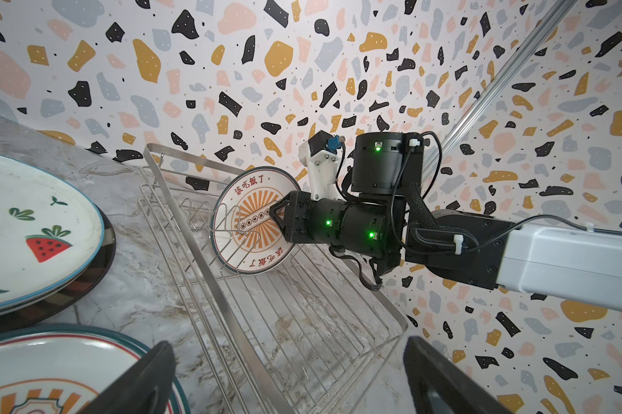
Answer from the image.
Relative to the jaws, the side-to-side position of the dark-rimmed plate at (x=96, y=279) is 20.0 centimeters left.
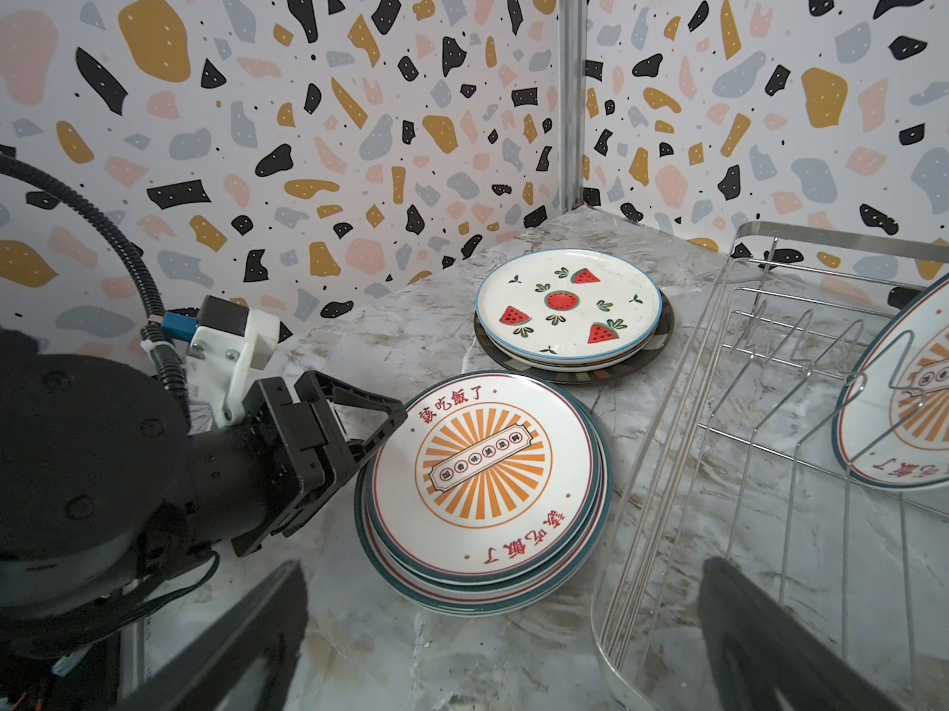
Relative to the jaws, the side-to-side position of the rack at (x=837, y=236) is 30.5 centimeters right.
